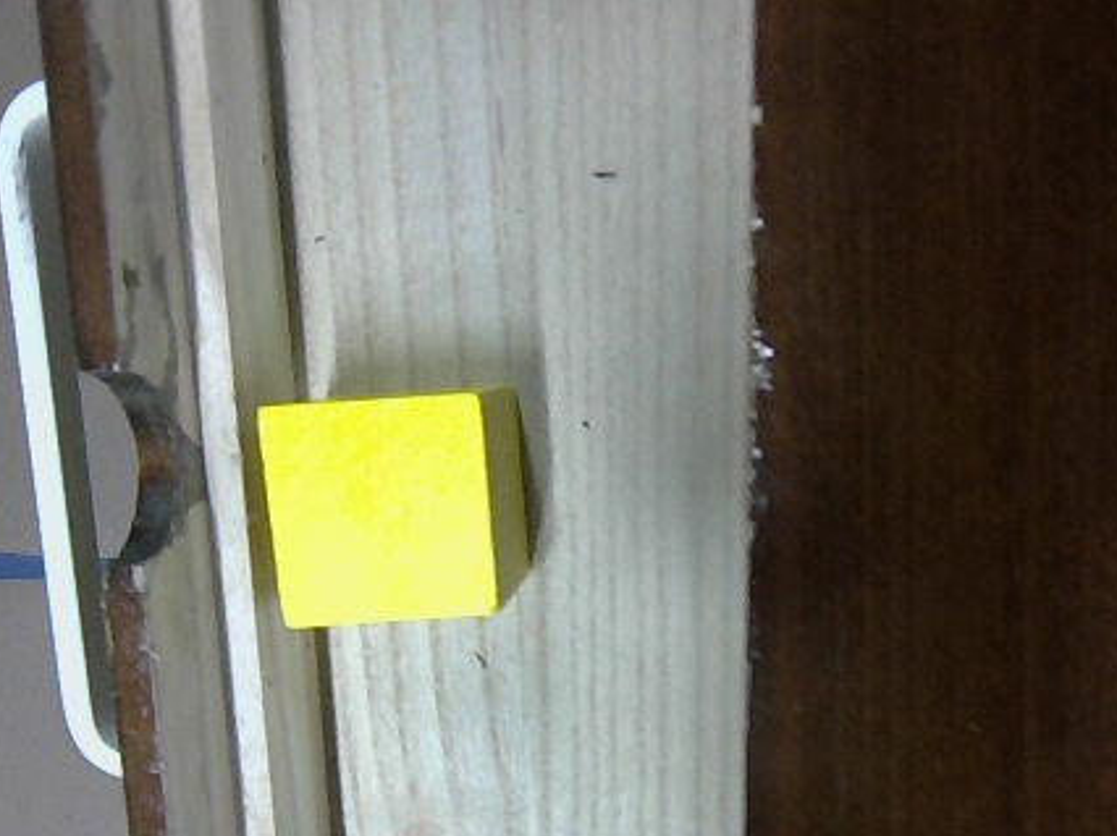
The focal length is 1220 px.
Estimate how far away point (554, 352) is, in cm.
30.8
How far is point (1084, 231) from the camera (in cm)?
21.9
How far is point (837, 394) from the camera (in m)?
0.224
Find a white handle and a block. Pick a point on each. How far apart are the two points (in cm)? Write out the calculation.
White handle: at (32, 237), depth ≈ 27.5 cm
Block: at (394, 491), depth ≈ 26.7 cm
Gap across the image ≈ 10.2 cm
Depth gap = 27.5 − 26.7 = 0.8 cm
Total distance = √(gap across the image² + depth gap²) = √(10.2² + 0.8²) = 10.2 cm
